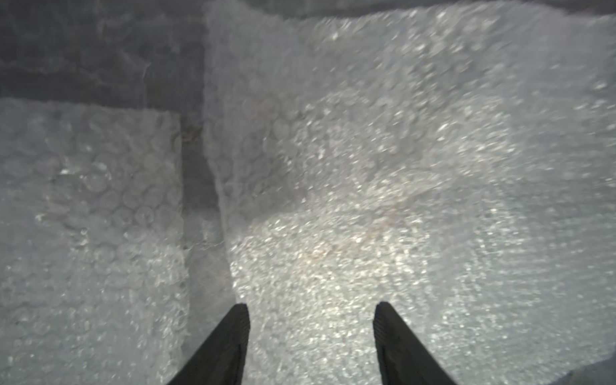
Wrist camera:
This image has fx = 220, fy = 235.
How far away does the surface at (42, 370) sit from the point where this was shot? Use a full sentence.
The z-distance from the camera to the surface at (42, 370) is 13.9 centimetres.
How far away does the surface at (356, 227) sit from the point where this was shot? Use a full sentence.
The z-distance from the camera to the surface at (356, 227) is 16.2 centimetres.
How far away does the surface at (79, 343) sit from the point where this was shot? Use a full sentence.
The z-distance from the camera to the surface at (79, 343) is 14.0 centimetres.
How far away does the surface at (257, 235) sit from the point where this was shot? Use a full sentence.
The z-distance from the camera to the surface at (257, 235) is 14.9 centimetres.
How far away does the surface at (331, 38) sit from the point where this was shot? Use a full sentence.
The z-distance from the camera to the surface at (331, 38) is 13.3 centimetres.
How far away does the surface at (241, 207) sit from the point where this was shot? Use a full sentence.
The z-distance from the camera to the surface at (241, 207) is 14.3 centimetres.
